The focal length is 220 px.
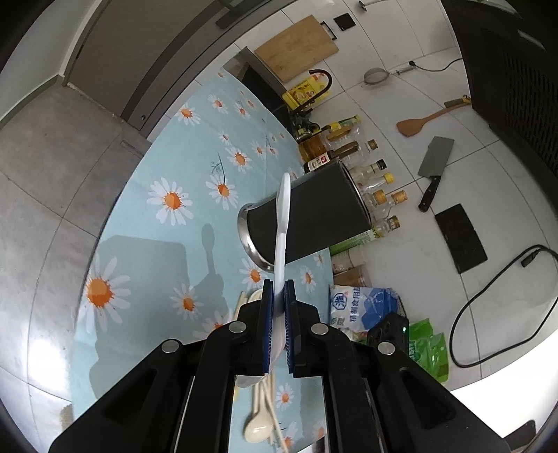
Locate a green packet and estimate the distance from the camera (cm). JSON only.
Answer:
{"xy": [429, 348], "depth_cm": 32.2}

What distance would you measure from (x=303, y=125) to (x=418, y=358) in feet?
3.206

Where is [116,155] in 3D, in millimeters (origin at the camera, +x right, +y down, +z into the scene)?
(-975, -464, 944)

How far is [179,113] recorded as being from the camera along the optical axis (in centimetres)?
28.3

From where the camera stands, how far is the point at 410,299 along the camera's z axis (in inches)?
16.92

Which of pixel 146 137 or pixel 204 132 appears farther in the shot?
pixel 146 137

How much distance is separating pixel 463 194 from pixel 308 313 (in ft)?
1.989

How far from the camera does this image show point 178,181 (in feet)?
0.794

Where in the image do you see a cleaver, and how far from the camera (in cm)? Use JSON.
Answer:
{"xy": [436, 164], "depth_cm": 50.1}

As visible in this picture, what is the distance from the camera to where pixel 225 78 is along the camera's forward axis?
490 mm

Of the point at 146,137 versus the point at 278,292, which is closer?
the point at 278,292

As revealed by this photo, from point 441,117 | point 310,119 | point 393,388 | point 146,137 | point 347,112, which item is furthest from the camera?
point 146,137

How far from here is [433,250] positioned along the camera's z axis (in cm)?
43.9

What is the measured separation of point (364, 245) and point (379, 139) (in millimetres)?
433

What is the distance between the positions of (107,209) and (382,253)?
1.191 metres

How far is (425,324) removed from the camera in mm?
354

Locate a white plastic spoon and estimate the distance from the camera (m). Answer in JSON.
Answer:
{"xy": [283, 216], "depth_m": 0.120}

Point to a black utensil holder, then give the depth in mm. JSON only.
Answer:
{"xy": [321, 216], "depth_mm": 255}

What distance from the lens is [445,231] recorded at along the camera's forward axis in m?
0.429

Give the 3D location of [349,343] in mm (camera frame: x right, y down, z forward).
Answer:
(26, 41, 70)

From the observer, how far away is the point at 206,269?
231mm
